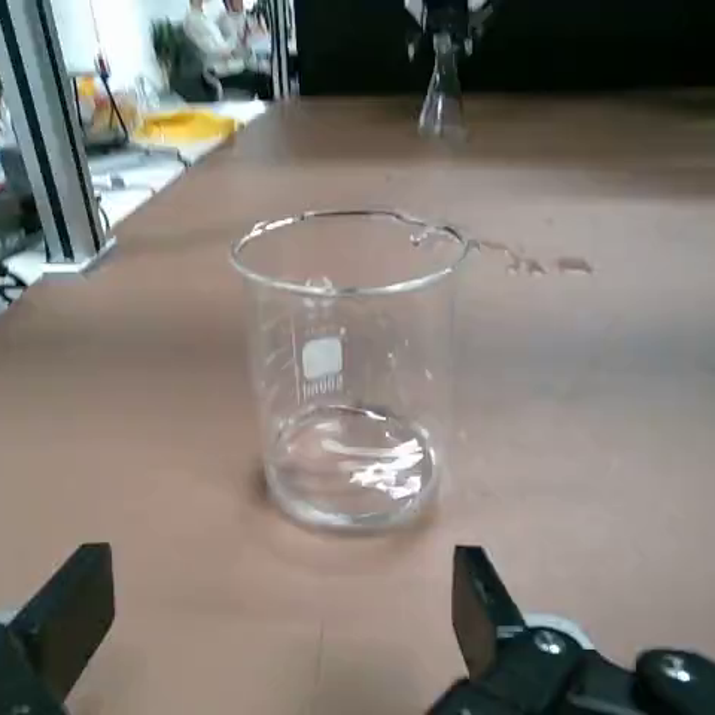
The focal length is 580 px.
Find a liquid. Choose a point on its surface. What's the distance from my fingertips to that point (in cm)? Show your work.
Where the fingertips would meet: pixel (286, 553), depth ≈ 15.6 cm
Liquid: pixel (349, 468), depth ≈ 28.7 cm
Ahead = object depth - fingertip depth = 28.7 - 15.6 = 13.1 cm
Right of the fingertips ≈ 2.4 cm
Down from the fingertips ≈ 0.0 cm
Distance = sqrt(ahead^2 + right^2 + down^2) = sqrt(13.1^2 + 2.4^2 + 0.0^2) = 13.3 cm
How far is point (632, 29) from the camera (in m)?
1.31
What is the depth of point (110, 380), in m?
0.38
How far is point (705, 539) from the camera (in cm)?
24.2
